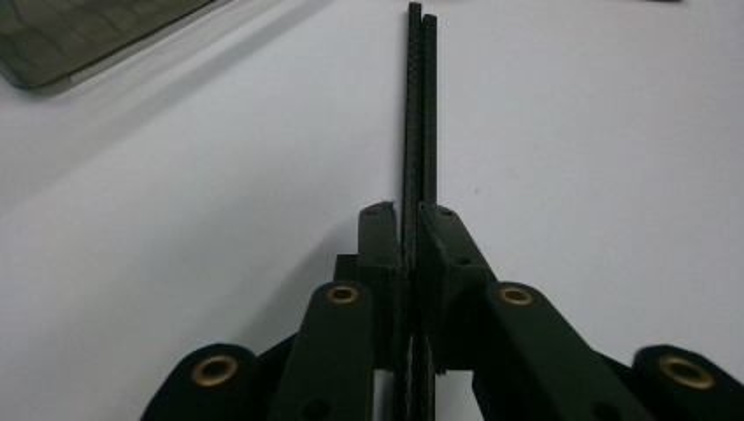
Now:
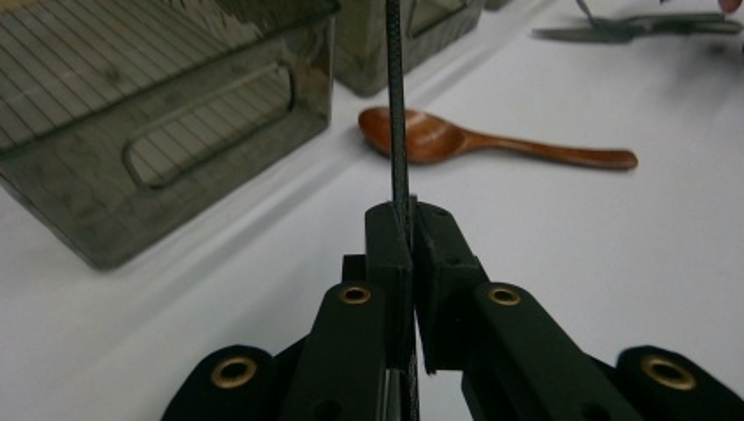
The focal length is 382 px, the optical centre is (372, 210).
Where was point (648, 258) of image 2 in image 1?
[714, 87]
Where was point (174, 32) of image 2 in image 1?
out of view
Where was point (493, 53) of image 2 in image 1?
out of view
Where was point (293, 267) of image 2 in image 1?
[288, 94]
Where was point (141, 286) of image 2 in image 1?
[90, 116]
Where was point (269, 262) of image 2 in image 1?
[256, 89]
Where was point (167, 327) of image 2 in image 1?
[129, 159]
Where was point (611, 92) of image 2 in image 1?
out of view
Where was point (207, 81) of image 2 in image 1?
out of view
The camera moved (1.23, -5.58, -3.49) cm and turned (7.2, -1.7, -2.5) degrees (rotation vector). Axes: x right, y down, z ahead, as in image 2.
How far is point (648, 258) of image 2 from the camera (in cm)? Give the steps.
Same point in image 1: (714, 87)
Lens distortion: small
Corrected for the turn = (714, 87) rotated by (-7.2, 1.7, 2.5) degrees = (728, 151)
Disparity in y = 151 - 258 = -107 px
Pixels from centre = 151 - 210 = -59 px
Depth = (focal length * move down - pixels from centre * move ahead) / disparity = (382 * (-5.58) - (-59) * (-3.49)) / (-107) = (-2131.56 - 205.91) / (-107) = -2337.47 / (-107) = 21.8 cm
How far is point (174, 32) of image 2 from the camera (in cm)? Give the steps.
Same point in image 1: out of view, so can't triangulate
Depth: about 27.9 cm
